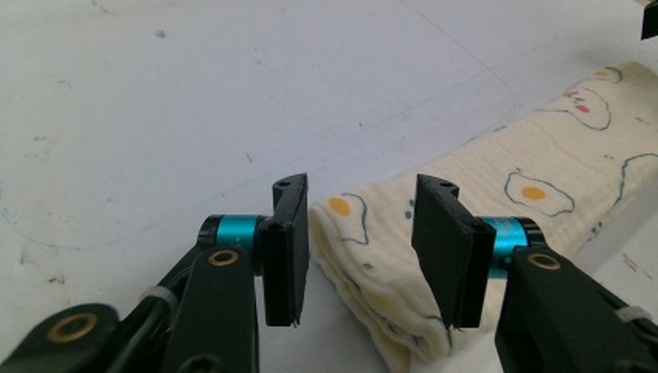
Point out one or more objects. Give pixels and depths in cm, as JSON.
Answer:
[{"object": "cloth", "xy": [483, 204], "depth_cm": 14.5}]

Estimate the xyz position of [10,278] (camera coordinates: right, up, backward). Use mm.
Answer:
(-107, -31, -113)

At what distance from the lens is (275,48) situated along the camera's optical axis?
0.211m

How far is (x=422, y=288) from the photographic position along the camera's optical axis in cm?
10.8

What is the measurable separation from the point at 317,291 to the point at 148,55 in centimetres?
15.7

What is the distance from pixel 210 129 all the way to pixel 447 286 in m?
0.132

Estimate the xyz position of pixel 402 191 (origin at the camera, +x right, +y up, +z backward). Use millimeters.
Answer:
(31, -2, -143)

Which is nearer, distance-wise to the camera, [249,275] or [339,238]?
[249,275]

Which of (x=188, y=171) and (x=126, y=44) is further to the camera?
(x=126, y=44)

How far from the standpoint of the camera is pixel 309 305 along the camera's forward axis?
5.05 inches

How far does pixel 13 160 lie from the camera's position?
0.444 feet

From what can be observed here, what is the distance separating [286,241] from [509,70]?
257 mm

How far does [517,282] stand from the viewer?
0.067 m

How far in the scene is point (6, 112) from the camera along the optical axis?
0.147 metres

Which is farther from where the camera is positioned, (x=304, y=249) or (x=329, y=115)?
(x=329, y=115)

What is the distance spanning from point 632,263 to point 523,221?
14.9 cm

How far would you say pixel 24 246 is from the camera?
11.9 cm

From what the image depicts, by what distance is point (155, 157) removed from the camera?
15.0 cm
